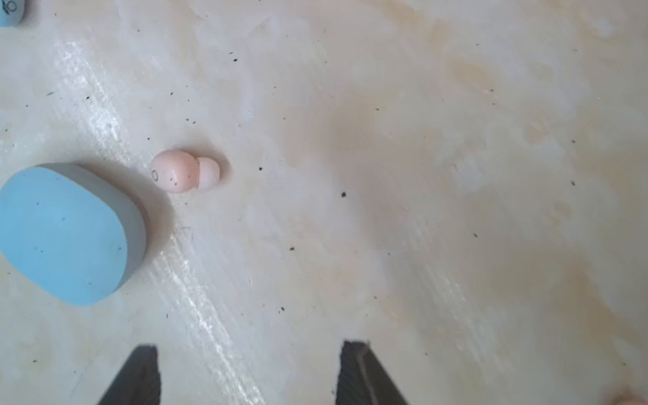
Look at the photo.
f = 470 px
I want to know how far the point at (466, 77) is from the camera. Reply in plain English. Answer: I'd say 18.1 cm.
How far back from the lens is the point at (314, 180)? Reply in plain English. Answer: 18.8 cm from the camera.
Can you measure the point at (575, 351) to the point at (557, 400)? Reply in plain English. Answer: It's about 1.8 cm.
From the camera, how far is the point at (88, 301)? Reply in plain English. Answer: Roughly 17.3 cm from the viewpoint.
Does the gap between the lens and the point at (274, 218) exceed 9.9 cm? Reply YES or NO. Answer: YES
